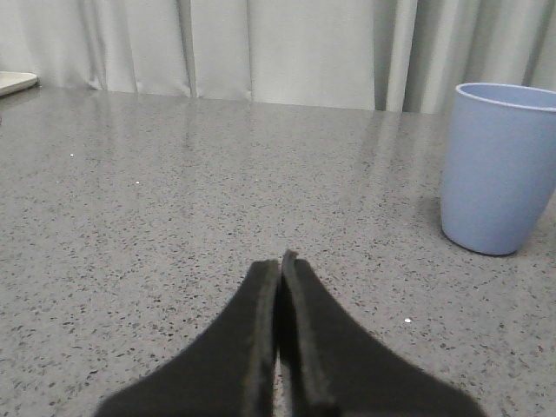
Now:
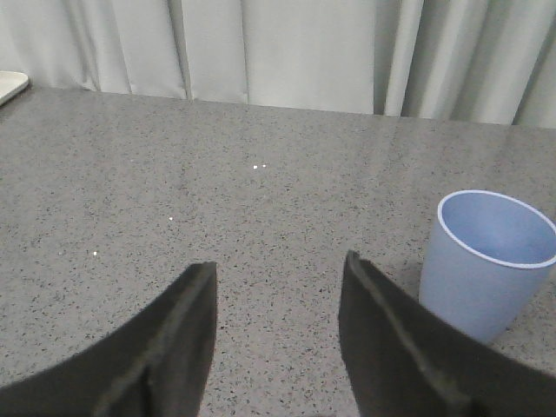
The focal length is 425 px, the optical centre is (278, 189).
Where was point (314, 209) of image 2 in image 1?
[323, 164]
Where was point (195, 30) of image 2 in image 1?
[203, 26]
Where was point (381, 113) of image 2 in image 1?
[383, 109]
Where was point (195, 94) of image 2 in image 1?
[200, 92]
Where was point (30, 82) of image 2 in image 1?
[38, 81]
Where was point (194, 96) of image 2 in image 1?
[198, 94]
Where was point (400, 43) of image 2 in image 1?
[398, 39]
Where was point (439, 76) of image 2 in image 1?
[437, 72]
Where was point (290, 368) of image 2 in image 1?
hidden
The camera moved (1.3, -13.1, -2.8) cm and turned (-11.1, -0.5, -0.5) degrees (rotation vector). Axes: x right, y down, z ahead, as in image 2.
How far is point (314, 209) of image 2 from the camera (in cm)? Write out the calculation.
In image 1: (323, 164)
Lens distortion: small
Without the rotation = (323, 164) rotated by (11.1, 0.5, 0.5) degrees = (329, 80)
Shift in y = 80 − 209 = -129 px
Pixels from centre = 80 − 189 = -109 px
Depth = (focal length × move down − pixels from centre × move ahead) ÷ shift = (425 × (-13.1) − (-109) × (-2.8)) ÷ (-129) = (-5567.5 − 305.2) ÷ (-129) = -5872.7 ÷ (-129) = 45.5 cm
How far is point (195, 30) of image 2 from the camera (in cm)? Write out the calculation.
In image 1: (203, 26)
Lens distortion: small
Without the rotation = (203, 26) rotated by (11.1, 0.5, 0.5) degrees = (201, -78)
Shift in y = -78 − 30 = -108 px
Pixels from centre = -78 − 189 = -267 px
Depth = (focal length × move down − pixels from centre × move ahead) ÷ shift = (425 × (-13.1) − (-267) × (-2.8)) ÷ (-108) = (-5567.5 − 747.6) ÷ (-108) = -6315.1 ÷ (-108) = 58.5 cm
